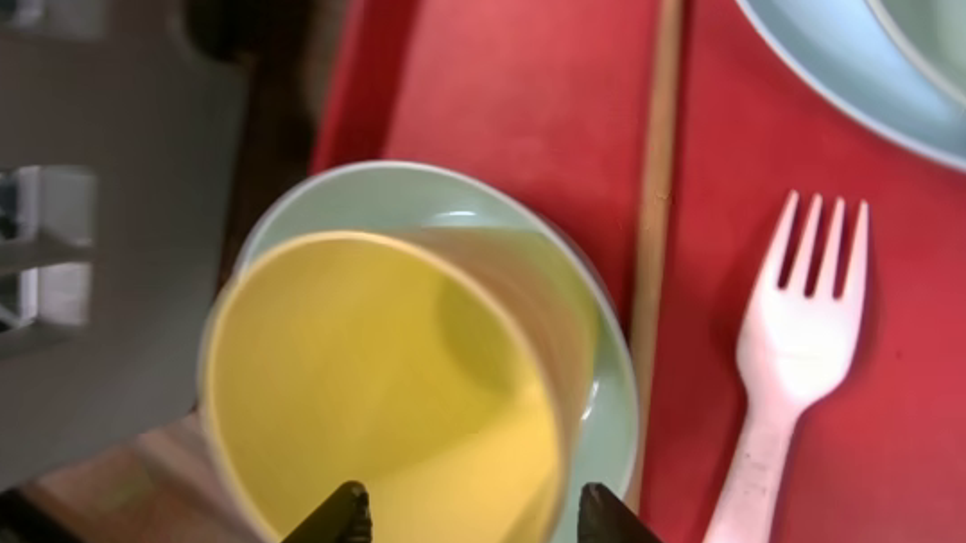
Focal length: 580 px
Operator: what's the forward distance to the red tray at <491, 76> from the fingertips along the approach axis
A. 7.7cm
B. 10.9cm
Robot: B. 10.9cm
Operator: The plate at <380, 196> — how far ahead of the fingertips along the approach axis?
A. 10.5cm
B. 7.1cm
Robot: B. 7.1cm
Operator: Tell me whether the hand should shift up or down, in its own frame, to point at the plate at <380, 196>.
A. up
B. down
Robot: A. up
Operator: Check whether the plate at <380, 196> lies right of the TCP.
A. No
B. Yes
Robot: A. No
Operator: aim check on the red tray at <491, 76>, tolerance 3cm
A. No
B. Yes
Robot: A. No
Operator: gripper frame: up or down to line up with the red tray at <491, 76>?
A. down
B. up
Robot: B. up
